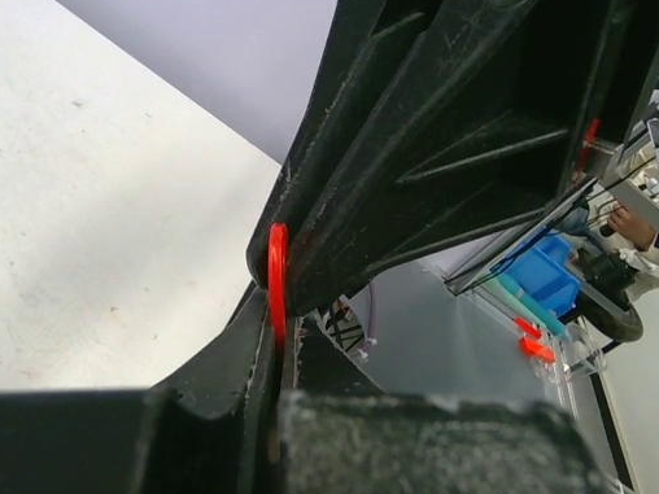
- Is it the case that point 562,297 is closer to the camera than point 178,40?
- no
- How much is the distance from point 391,306 to point 562,297?
- 51.2 centimeters
- distance from camera to point 68,174?
- 56.2 centimeters
- Checking: how far is point 68,174 from point 173,69?
- 33.7 centimeters
- point 314,254 or point 173,69 nearer to camera
- point 314,254
